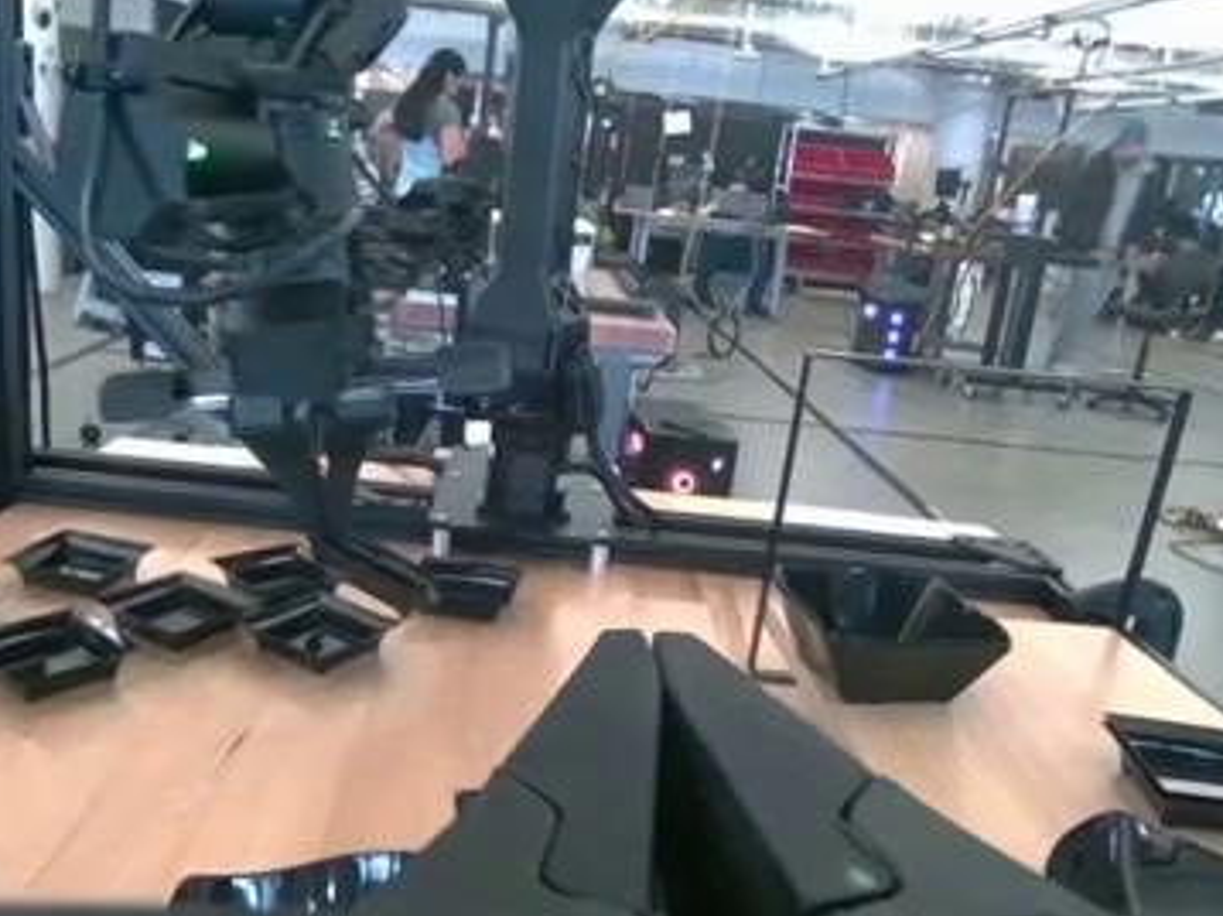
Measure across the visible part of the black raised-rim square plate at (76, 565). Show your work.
True span ≈ 6.7 cm
Edge pixels: (17, 550), (134, 573)
Apparent span = sqrt((134 - 17)^2 + (573 - 550)^2) = 119 px
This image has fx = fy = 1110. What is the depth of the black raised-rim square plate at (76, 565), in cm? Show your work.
Distance from the camera = focal length * true span / apparent span = 1110 * 6.7 / 119 = 62.5 cm
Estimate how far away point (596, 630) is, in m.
0.600
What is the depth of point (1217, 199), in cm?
414.7
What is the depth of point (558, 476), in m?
0.730
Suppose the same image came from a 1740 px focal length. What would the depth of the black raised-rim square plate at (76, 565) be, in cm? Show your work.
Distance from the camera = focal length * true span / apparent span = 1740 * 6.7 / 119 = 98.0 cm
